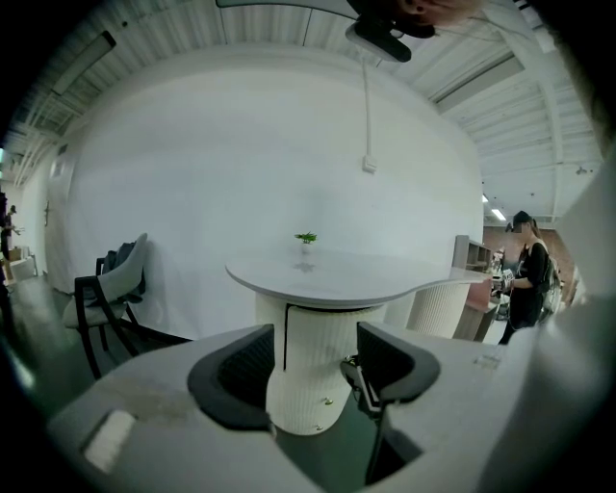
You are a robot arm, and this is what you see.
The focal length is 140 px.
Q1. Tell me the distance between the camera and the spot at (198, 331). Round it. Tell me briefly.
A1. Around 70 cm.

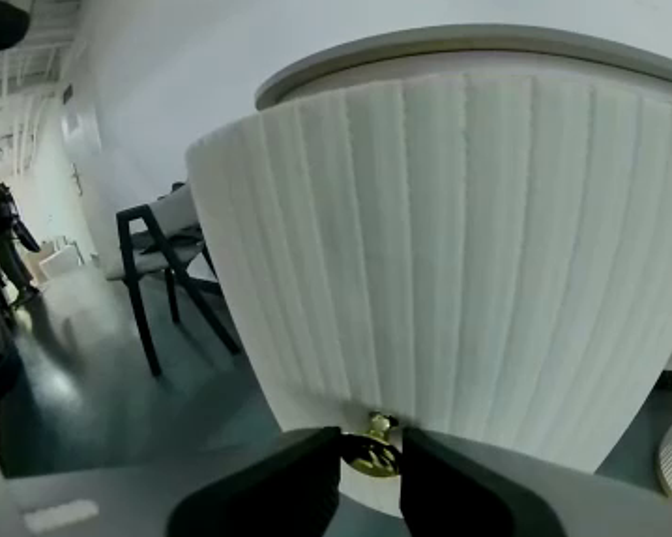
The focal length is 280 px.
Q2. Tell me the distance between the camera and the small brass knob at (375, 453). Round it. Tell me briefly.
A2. Around 9 cm.

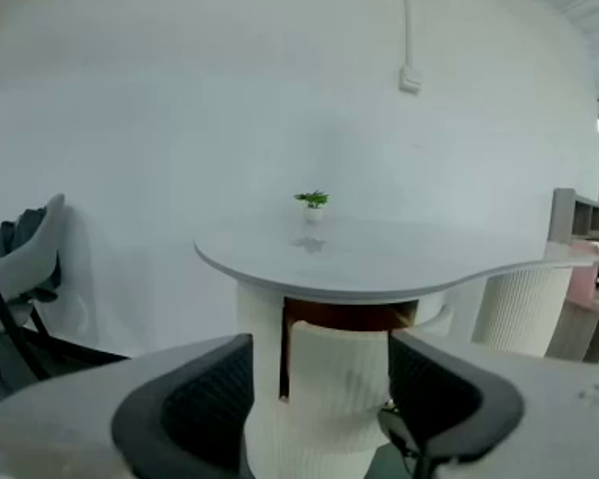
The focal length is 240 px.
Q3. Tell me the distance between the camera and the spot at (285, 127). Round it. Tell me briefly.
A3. Around 75 cm.

